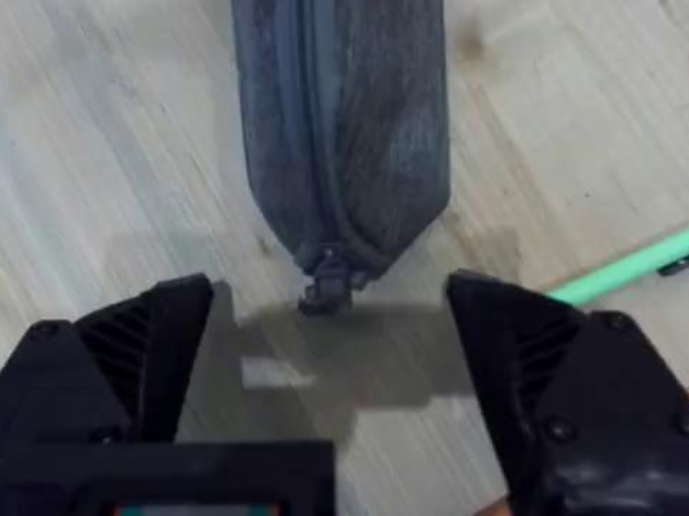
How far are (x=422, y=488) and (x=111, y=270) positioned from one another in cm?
16.7

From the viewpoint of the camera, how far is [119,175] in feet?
0.767

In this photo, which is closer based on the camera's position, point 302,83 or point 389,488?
point 302,83

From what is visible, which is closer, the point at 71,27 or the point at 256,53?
the point at 256,53

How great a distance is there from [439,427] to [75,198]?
0.191 metres

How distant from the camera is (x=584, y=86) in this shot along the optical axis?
23.7 centimetres

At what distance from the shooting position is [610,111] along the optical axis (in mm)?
236

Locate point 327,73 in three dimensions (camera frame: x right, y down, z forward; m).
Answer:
(-0.005, -0.051, 0.145)

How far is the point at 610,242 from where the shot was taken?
23.3 centimetres

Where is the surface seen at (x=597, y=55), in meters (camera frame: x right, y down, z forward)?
(0.113, -0.091, 0.237)

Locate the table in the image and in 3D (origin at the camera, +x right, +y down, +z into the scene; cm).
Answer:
(35, 144), at (-14.1, -5.2, 23.4)

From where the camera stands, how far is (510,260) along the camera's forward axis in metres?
0.233

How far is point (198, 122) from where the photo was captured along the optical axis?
0.235 metres

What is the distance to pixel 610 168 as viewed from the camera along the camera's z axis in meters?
0.235

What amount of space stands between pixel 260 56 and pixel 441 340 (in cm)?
14.0

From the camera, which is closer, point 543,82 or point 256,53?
point 256,53

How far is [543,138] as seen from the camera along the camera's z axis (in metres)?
0.235

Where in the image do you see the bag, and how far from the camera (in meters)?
(342, 115), 0.148 meters

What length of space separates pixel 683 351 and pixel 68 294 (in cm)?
27.1

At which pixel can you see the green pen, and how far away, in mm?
(656, 257), 225 mm
